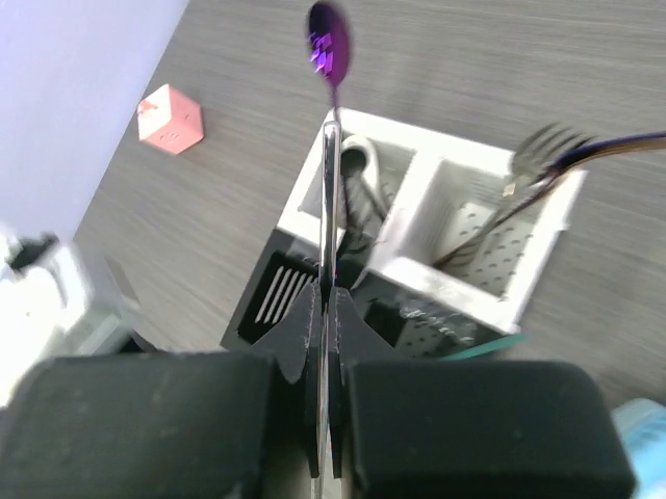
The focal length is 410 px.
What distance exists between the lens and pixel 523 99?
391mm

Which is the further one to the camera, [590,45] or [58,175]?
[58,175]

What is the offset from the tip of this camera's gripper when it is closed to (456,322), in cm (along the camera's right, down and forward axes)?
(7.8, 2.8, 10.2)

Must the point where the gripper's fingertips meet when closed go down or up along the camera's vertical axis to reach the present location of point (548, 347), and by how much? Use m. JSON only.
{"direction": "down", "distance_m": 0.065}

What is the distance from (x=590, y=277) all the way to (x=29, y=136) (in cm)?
71.2

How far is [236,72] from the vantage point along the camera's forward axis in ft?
1.870

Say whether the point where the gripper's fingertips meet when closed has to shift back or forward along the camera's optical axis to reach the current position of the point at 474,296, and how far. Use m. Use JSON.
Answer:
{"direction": "forward", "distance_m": 0.100}

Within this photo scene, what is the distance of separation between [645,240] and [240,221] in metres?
0.414

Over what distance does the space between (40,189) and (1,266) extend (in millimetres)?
566

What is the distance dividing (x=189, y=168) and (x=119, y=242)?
161mm

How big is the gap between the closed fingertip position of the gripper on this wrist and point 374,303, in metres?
0.134

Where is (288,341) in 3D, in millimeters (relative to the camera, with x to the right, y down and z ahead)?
(-11, 21, 93)

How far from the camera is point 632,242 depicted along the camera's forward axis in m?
0.330

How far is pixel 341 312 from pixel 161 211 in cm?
53.0

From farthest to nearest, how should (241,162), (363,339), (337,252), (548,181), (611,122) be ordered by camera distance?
(241,162)
(611,122)
(337,252)
(548,181)
(363,339)

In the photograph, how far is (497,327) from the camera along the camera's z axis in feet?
0.794

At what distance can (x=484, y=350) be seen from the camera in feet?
0.784

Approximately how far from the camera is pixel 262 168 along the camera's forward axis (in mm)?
514

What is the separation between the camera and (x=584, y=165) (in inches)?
14.06

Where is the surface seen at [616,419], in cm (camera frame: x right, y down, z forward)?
(18.5, 11.2, 26.5)

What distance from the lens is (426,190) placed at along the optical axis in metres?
0.279

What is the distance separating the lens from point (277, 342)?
9.3 cm

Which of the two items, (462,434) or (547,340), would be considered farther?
(547,340)

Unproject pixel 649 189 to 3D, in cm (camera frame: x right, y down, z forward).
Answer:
(26.0, -4.9, 33.2)

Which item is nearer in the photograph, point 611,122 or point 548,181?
point 548,181

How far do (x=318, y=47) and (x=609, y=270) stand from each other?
0.952ft

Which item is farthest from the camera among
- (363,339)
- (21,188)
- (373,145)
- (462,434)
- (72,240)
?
(72,240)
